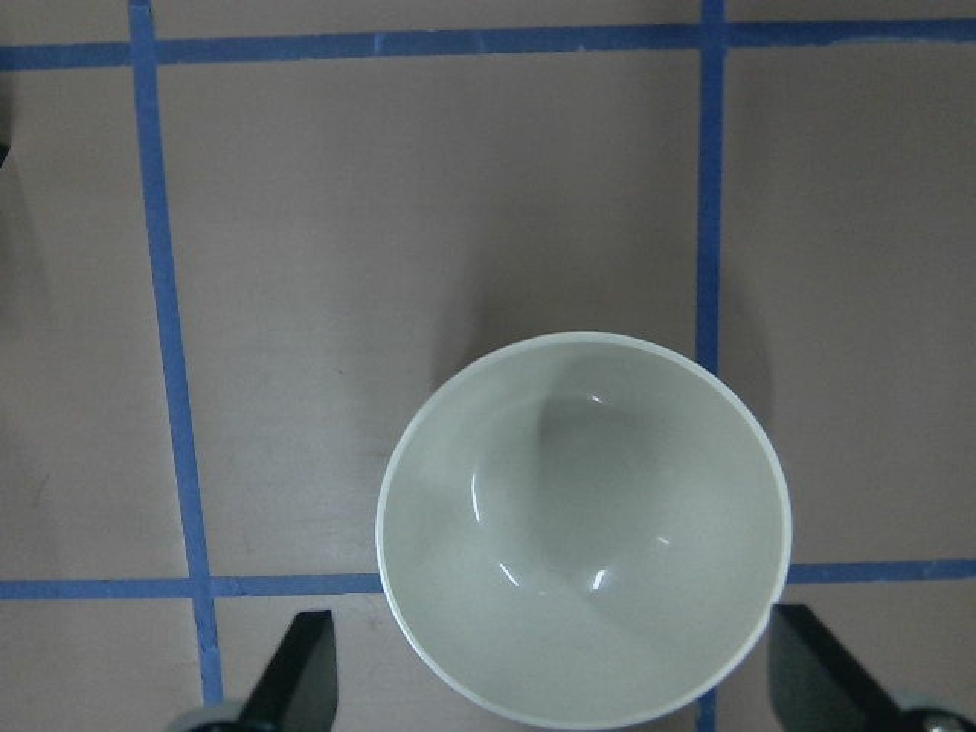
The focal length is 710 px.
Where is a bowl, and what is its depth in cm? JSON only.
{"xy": [584, 526], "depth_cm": 33.1}
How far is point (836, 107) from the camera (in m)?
0.295
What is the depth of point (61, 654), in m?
0.342
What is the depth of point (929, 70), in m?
0.291
